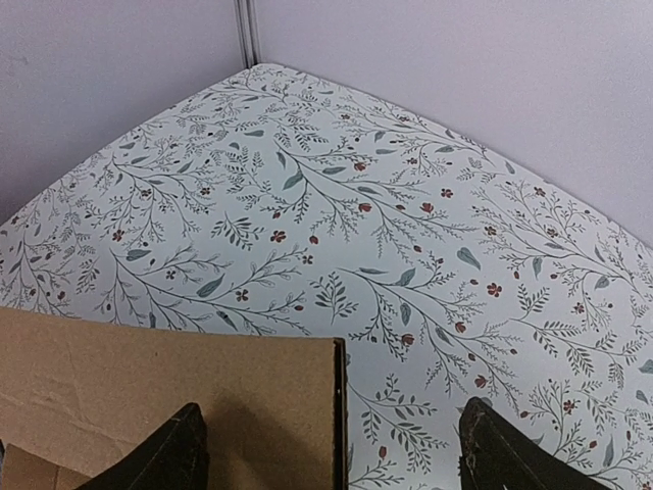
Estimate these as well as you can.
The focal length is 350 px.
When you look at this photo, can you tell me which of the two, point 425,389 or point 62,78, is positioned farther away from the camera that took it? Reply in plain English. Farther: point 62,78
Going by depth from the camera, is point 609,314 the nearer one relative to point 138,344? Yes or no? no
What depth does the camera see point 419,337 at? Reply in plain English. 30.0 centimetres or so.
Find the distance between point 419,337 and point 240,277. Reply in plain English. Approximately 18.4 centimetres.
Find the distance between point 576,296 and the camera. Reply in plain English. That's 31.6 centimetres.
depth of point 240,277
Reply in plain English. Looks like 34.3 centimetres.
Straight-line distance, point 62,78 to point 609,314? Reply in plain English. I get 84.8 centimetres.
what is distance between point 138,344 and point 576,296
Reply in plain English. 40.3 centimetres or so.
